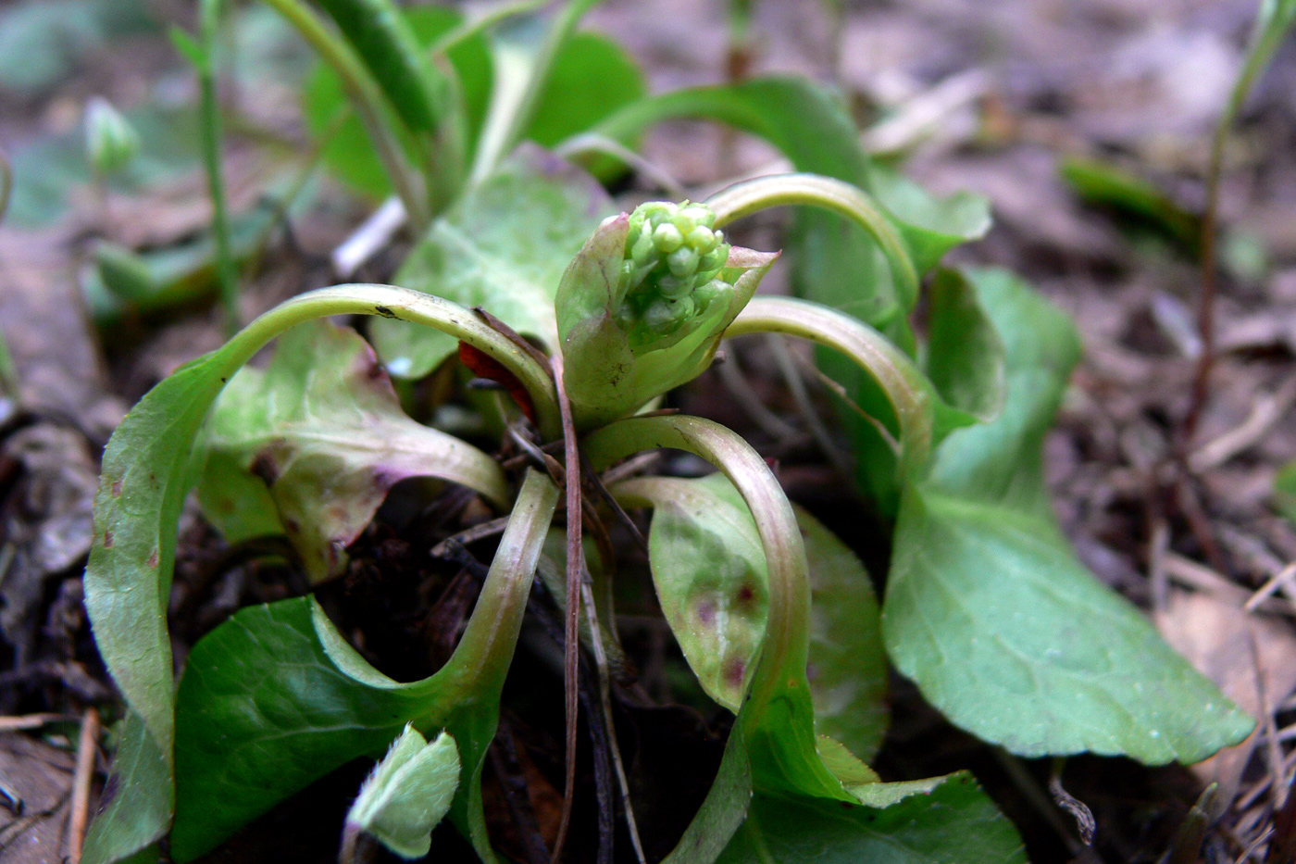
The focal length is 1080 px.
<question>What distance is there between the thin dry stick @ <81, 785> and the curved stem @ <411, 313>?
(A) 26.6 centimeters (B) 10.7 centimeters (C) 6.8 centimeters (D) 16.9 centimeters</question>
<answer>C</answer>
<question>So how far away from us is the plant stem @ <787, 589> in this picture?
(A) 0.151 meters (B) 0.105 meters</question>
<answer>B</answer>
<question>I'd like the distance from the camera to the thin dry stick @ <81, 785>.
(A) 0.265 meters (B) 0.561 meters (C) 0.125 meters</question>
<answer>C</answer>
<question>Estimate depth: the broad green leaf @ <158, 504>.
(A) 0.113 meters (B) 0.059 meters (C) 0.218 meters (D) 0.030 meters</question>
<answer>A</answer>
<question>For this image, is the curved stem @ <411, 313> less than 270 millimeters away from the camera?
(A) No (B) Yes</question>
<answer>B</answer>
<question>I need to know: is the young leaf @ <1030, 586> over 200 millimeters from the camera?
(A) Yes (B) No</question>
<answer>B</answer>
